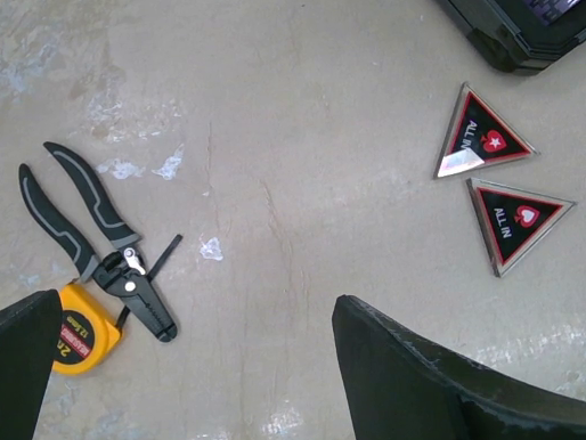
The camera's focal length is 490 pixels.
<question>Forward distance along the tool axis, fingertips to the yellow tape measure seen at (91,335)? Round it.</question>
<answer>Around 0.10 meters forward.</answer>
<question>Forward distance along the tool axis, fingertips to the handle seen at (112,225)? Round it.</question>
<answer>Around 0.16 meters forward.</answer>
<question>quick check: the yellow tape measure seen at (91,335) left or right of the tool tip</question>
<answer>I'd say left.</answer>
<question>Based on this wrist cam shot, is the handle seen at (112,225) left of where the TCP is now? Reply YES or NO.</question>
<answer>YES</answer>
